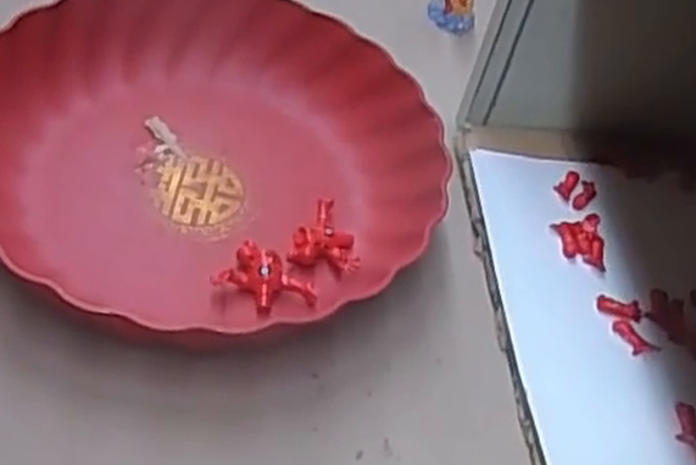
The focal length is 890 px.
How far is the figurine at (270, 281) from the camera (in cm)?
43.1
